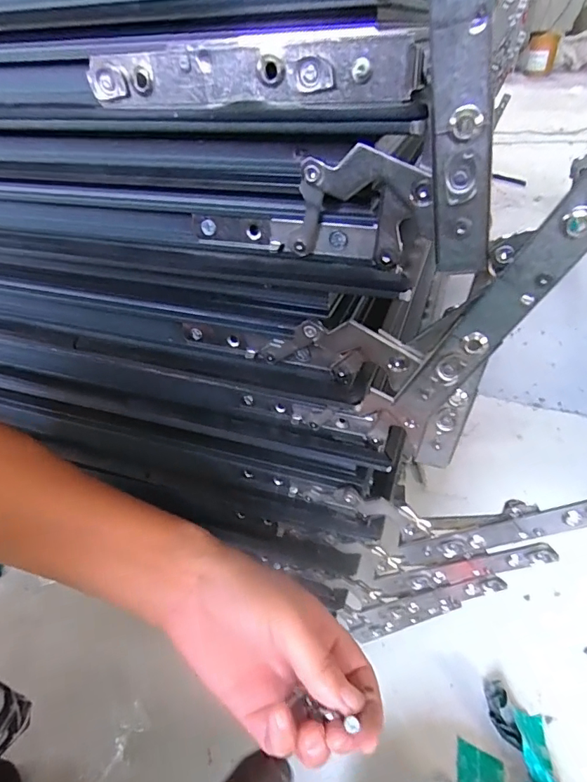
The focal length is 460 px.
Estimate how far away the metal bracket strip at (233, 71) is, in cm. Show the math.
Edge pixels: (86, 77), (423, 64)
Physical size: about 13.8 cm
Size in pixels = sqrt((423 - 86)^2 + (77 - 64)^2) = 337 px
Distance = focal length * physical size / size in pixels = 460 * 13.8 / 337 = 18.8 cm
